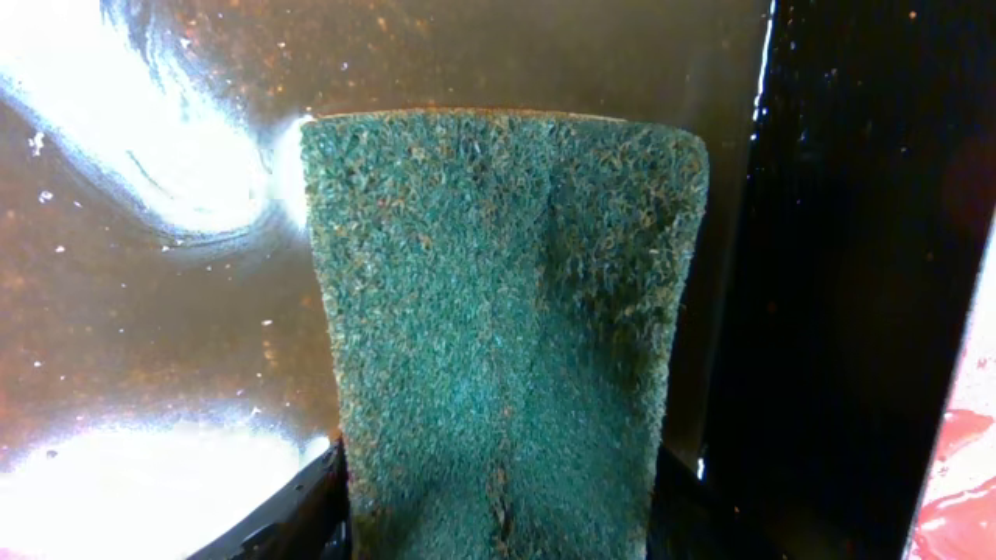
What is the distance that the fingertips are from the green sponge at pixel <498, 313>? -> 1.6 in
